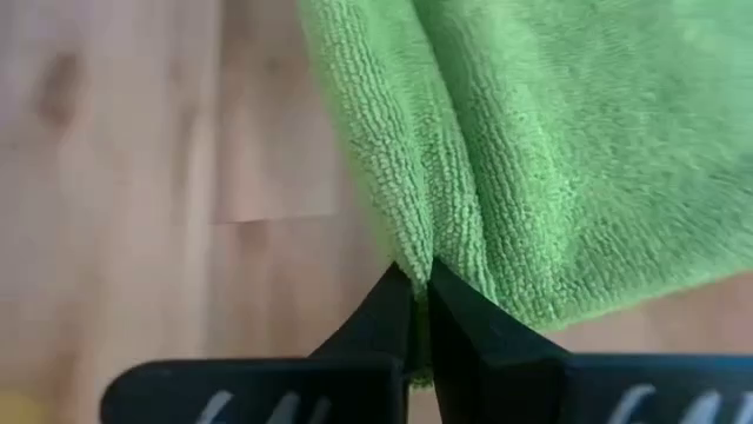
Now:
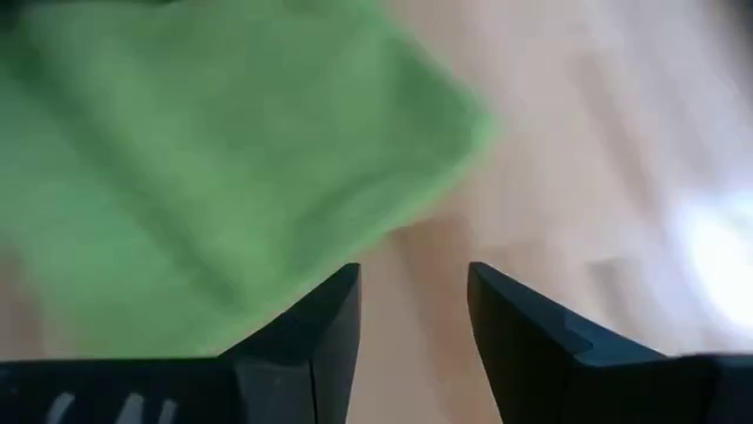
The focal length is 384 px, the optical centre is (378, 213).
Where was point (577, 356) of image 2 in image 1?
on the gripper
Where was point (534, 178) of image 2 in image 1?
out of view
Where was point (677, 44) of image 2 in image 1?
out of view
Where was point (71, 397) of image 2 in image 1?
on the gripper
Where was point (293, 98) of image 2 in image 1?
out of view
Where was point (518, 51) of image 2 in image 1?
out of view
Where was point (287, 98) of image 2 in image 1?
out of view
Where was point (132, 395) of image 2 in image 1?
on the gripper
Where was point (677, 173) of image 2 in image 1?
out of view
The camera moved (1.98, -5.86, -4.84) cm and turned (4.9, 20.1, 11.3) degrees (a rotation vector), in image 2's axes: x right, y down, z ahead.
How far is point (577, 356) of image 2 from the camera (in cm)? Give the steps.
Same point in image 1: it moves with the camera, so can't triangulate
Depth ≈ 5.8 cm
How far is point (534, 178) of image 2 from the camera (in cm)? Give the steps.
Same point in image 1: out of view, so can't triangulate
Depth ≈ 19.9 cm
